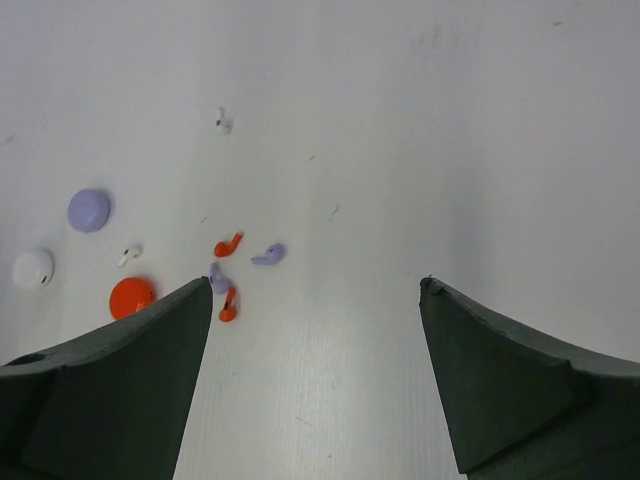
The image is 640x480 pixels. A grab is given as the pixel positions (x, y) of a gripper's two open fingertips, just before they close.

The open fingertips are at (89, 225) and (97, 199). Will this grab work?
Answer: No

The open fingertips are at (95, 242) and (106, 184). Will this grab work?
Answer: Yes

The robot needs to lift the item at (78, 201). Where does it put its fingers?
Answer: [[83, 241], [102, 183]]

